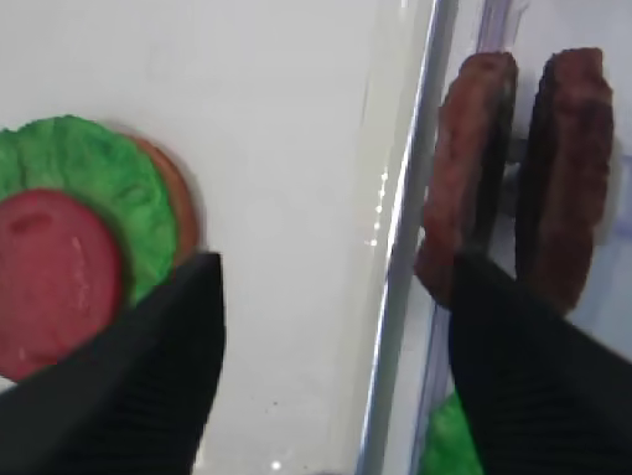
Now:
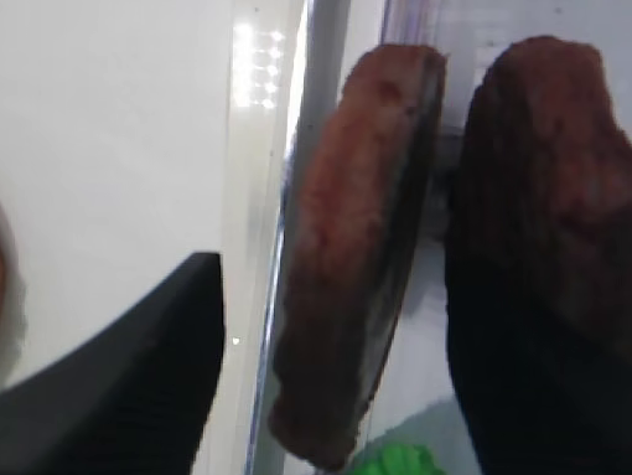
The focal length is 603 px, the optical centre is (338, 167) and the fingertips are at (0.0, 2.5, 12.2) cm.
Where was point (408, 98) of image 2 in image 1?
[499, 70]
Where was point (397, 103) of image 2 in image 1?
[493, 71]
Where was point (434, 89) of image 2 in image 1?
[510, 88]
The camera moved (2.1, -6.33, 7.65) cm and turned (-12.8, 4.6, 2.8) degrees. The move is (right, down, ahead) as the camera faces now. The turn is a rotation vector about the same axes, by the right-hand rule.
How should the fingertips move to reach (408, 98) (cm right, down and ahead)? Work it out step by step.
Match in image 1: (499, 70)
Lens distortion: small
With the camera's turn undone = (499, 70) rotated by (12.8, -4.6, -2.8) degrees = (448, -80)
Disparity in y = -80 − 98 = -178 px
Pixels from centre = -80 − 167 = -247 px
Depth = (focal length × move down − pixels from centre × move ahead) ÷ disparity = (603 × (-6.33) − (-247) × 7.65) ÷ (-178) = (-3816.99 − (-1889.55)) ÷ (-178) = -1927.44 ÷ (-178) = 10.8 cm
Right of the camera = (x − centre x) × depth ÷ focal length = (408 − 338) × 10.8 ÷ 603 = 1.3 cm
Down from the camera = (y − centre y) × depth ÷ focal length = (98 − 167) × 10.8 ÷ 603 = -1.2 cm
From the fingertips = (right, down, depth) − fingertips = (1.3, -1.2, 10.8) − (0.0, 2.5, 12.2) = (1.3, -3.7, -1.4) cm
Between the fingers? no
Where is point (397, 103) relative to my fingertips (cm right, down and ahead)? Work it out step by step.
Match in image 1: (493, 71)
Lens distortion: small
With the camera's turn undone = (493, 71) rotated by (12.8, -4.6, -2.8) degrees = (442, -79)
Disparity in y = -79 − 103 = -182 px
Pixels from centre = -79 − 167 = -246 px
Depth = (focal length × move down − pixels from centre × move ahead) ÷ disparity = (603 × (-6.33) − (-246) × 7.65) ÷ (-182) = (-3816.99 − (-1881.9)) ÷ (-182) = -1935.09 ÷ (-182) = 10.6 cm
Right of the camera = (x − centre x) × depth ÷ focal length = (397 − 338) × 10.6 ÷ 603 = 1.0 cm
Down from the camera = (y − centre y) × depth ÷ focal length = (103 − 167) × 10.6 ÷ 603 = -1.1 cm
From the fingertips = (right, down, depth) − fingertips = (1.0, -1.1, 10.6) − (0.0, 2.5, 12.2) = (1.0, -3.6, -1.6) cm
Between the fingers? no
